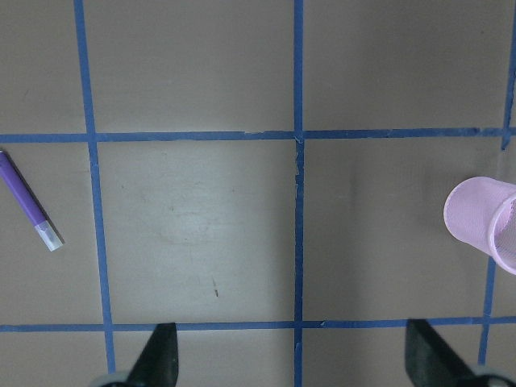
Does the purple pen lie left or right of the jaws?
Answer: left
From the hand camera, give the purple pen's vertical offset from the gripper centerline. In centimetres, please.
Answer: up 4.9 centimeters
